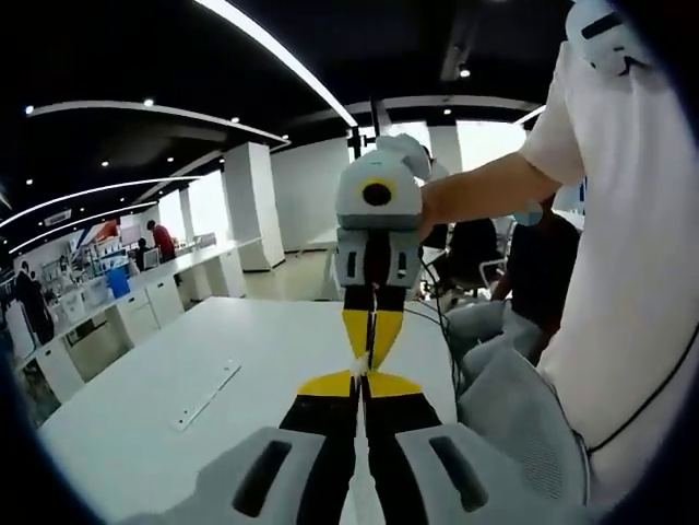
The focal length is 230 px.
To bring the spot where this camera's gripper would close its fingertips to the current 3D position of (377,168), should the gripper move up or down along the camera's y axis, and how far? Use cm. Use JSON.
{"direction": "up", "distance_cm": 12.4}

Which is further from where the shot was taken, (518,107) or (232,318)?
(518,107)

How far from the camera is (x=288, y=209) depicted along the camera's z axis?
198.11 inches

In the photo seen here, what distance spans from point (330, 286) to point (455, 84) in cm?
378.0

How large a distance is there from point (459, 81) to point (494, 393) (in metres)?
4.178

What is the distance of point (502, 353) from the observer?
33.4cm

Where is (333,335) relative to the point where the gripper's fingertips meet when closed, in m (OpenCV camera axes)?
(-0.069, 0.183, 0.590)

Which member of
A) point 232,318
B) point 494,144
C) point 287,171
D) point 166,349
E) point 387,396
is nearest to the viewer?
point 387,396

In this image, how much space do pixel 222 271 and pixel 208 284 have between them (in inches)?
19.36

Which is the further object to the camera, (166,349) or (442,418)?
(166,349)

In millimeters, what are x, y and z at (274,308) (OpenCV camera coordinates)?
(-349, 199, 933)

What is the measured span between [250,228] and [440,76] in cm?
432.0

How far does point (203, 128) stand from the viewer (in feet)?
8.766

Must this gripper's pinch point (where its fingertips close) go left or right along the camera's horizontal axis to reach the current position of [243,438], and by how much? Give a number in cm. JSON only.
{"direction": "left", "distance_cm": 23.2}

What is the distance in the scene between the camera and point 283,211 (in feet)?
16.643

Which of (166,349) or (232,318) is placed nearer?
(166,349)

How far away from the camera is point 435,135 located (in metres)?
4.026

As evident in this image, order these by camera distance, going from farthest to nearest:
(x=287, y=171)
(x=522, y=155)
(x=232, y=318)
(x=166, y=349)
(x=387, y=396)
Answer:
1. (x=287, y=171)
2. (x=232, y=318)
3. (x=166, y=349)
4. (x=522, y=155)
5. (x=387, y=396)

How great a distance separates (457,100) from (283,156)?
12.746ft

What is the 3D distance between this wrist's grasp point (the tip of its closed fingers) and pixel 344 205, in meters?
0.121

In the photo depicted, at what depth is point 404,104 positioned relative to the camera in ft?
10.510

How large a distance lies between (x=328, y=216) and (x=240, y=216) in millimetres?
1855

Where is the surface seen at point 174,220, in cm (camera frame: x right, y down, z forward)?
(-511.8, -118.4, 492.0)

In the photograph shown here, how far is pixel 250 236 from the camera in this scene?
4.205 meters

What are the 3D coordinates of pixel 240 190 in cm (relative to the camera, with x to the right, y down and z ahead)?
(-227.2, -141.1, 399.0)

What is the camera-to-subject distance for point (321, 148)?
14.904 feet

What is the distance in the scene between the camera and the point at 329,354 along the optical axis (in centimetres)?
61.7
